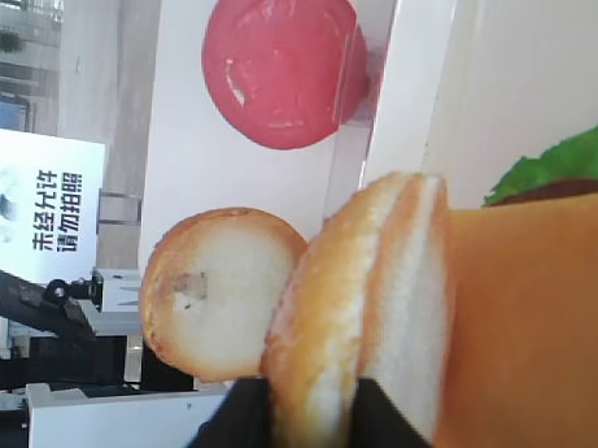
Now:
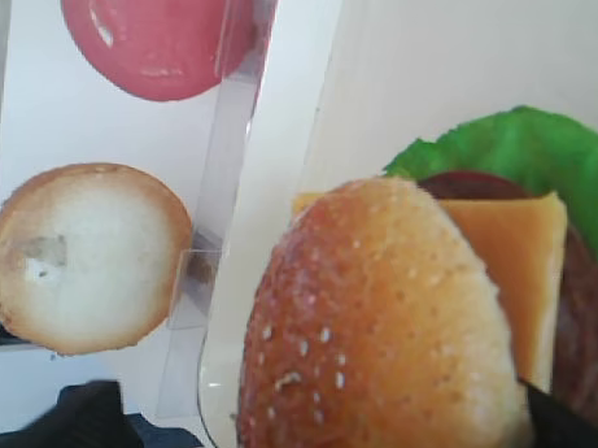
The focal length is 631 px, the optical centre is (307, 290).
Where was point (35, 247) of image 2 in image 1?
[181, 282]
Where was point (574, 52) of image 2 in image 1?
out of view
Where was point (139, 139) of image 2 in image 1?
[265, 189]
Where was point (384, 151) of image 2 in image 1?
[493, 174]
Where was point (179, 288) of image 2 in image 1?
hidden
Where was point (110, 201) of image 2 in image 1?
[243, 241]
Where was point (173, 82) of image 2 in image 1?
[296, 132]
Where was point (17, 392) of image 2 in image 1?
[157, 435]
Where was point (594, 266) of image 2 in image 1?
out of view
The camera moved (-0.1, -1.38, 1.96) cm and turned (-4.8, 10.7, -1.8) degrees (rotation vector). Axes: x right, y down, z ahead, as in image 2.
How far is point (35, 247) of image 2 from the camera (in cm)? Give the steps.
Same point in image 1: (181, 282)
Lens distortion: small
Corrected for the turn = (181, 282) rotated by (4.8, -10.7, 1.8) degrees = (52, 221)
Parallax in y = 221 - 247 = -26 px
Pixels from centre = 221 - 290 = -69 px
Depth = (focal length * move down - pixels from centre * move ahead) / parallax = (631 * (-1.38) - (-69) * 1.96) / (-26) = (-870.78 - (-135.24)) / (-26) = -735.54 / (-26) = 28.3 cm
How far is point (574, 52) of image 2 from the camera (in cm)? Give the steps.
Same point in image 1: out of view, so can't triangulate
Depth by eye ≈ 17.7 cm
